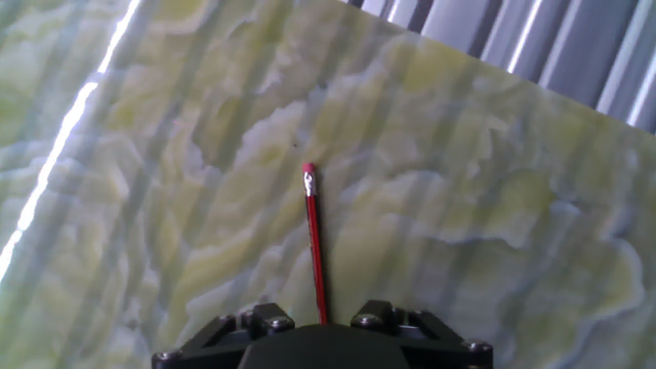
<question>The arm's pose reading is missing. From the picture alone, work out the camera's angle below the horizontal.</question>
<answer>roughly 88°</answer>
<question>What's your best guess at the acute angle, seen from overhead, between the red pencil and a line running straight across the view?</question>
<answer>roughly 84°</answer>
